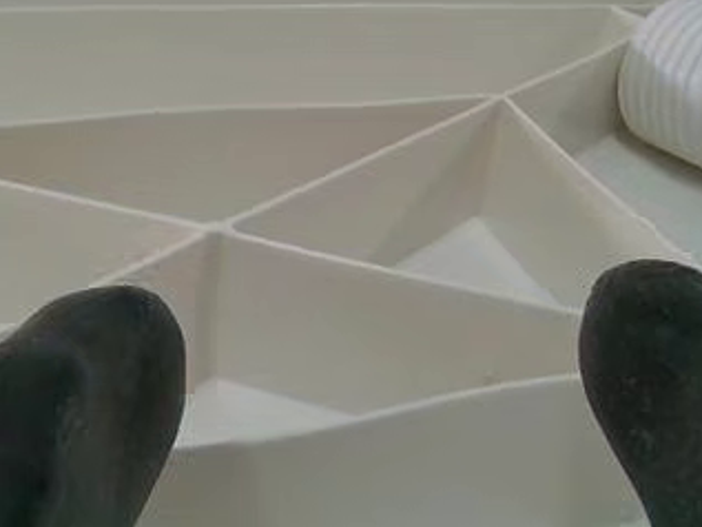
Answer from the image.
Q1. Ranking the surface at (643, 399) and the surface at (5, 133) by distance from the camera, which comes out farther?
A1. The surface at (5, 133)

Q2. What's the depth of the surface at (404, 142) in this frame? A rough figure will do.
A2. ~8 inches

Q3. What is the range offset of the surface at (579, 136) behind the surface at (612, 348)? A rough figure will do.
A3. ~7 inches

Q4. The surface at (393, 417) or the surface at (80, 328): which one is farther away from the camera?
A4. The surface at (393, 417)

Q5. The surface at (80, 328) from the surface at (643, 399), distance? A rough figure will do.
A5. ~2 inches

